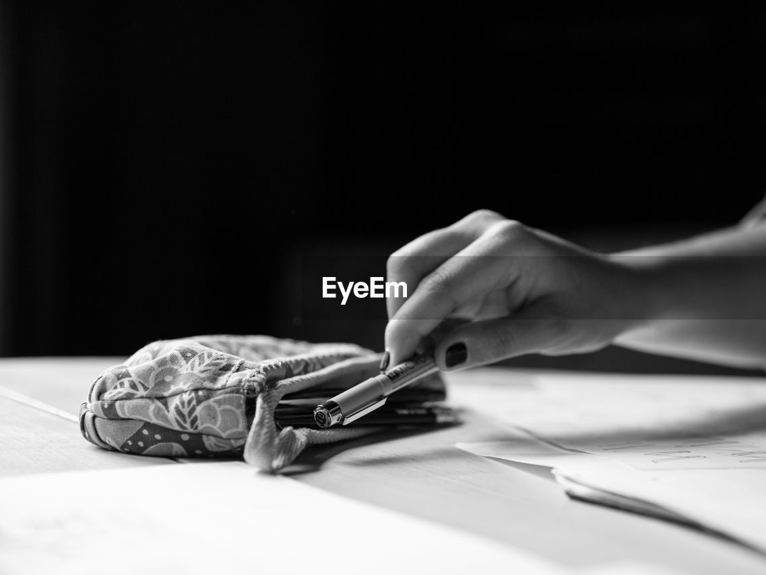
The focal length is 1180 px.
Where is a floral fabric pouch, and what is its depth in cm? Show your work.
Location: (221, 397)
Opposite edges: (79, 412), (436, 377)
Apparent size = √((436 − 79)² + (412 − 377)²) = 359 px
Physical size ≈ 19.0 cm
Depth = focal length × physical size / apparent size = 1180 × 19.0 / 359 = 62.5 cm
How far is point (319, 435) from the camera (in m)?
0.65
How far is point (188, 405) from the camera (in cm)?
61.3
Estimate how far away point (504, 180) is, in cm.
77.3
